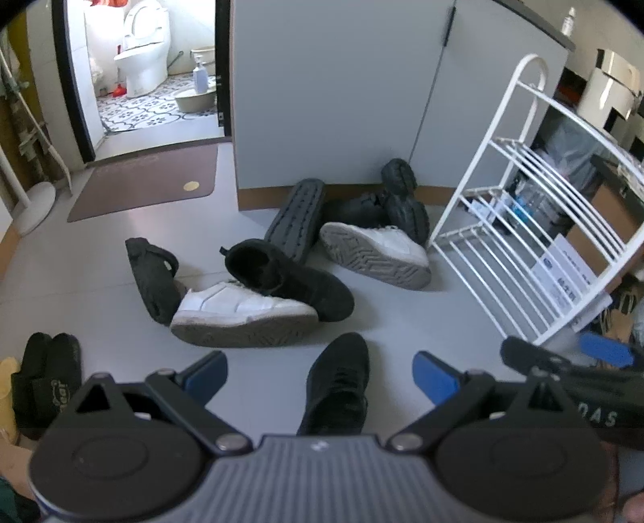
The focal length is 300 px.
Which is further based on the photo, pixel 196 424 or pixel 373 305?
pixel 373 305

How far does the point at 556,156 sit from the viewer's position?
2.498 ft

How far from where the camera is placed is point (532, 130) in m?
0.707

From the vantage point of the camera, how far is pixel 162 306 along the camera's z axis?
547 mm

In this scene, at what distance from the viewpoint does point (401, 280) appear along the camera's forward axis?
72.5cm

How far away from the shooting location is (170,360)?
564 millimetres

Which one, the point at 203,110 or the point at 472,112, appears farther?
the point at 203,110

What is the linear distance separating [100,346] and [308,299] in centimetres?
51.1

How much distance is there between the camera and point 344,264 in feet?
2.470

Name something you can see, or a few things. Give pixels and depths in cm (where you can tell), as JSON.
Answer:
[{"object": "black high-top", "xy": [290, 278], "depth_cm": 57.3}, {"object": "black slipper", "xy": [153, 274], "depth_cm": 56.9}, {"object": "white sneaker", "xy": [242, 314], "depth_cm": 54.8}, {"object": "floor", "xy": [101, 282], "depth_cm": 65.0}, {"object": "black lace-up shoe", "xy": [338, 382]}]

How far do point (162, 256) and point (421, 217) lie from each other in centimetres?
67.4

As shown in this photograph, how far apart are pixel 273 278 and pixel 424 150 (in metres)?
0.575

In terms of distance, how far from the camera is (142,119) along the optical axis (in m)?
1.288

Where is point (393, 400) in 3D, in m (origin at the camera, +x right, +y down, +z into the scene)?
(0.155, 0.242, 0.571)

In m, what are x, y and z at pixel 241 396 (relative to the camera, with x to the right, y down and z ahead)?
(-0.153, 0.224, 0.544)

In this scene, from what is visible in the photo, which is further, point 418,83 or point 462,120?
point 462,120

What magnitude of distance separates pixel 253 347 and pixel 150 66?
225.2 centimetres

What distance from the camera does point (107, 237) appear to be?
74.3 centimetres
